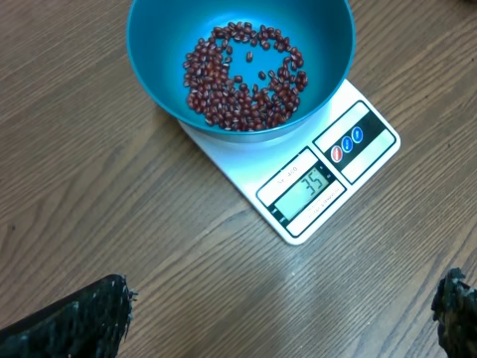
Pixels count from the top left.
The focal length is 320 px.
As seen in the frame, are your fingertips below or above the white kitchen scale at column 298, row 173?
below
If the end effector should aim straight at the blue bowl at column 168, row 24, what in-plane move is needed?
left: 0.100 metres, up: 0.071 metres
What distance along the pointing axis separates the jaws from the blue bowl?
0.230 metres
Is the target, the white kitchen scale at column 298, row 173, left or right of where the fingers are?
right
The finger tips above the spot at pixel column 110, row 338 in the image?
yes
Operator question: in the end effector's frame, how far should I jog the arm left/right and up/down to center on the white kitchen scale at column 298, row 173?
right: 0.010 metres, down: 0.053 metres
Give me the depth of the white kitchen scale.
0.297 metres
